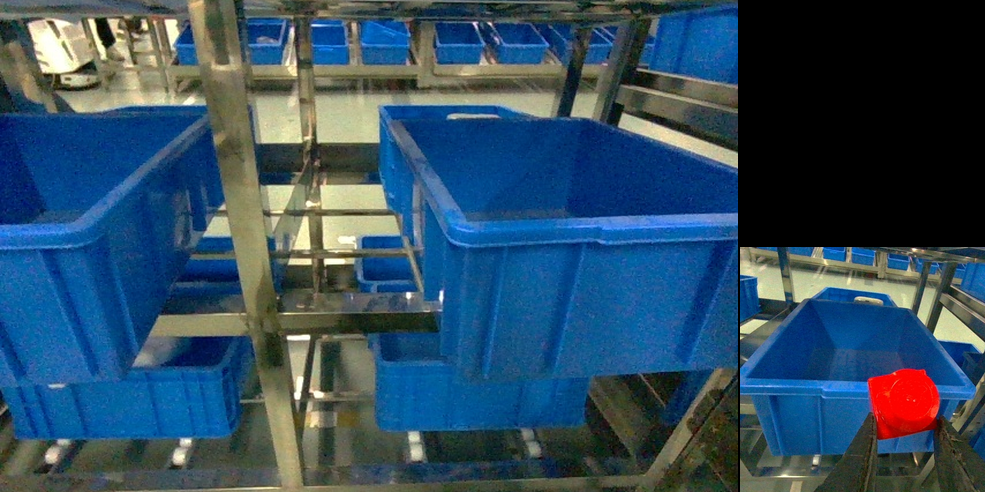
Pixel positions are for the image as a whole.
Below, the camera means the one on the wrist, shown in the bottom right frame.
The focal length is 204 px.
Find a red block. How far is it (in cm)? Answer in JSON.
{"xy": [903, 403], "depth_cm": 8.8}
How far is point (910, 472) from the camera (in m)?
0.829
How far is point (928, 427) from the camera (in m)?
0.090
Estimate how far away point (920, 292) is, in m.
1.062
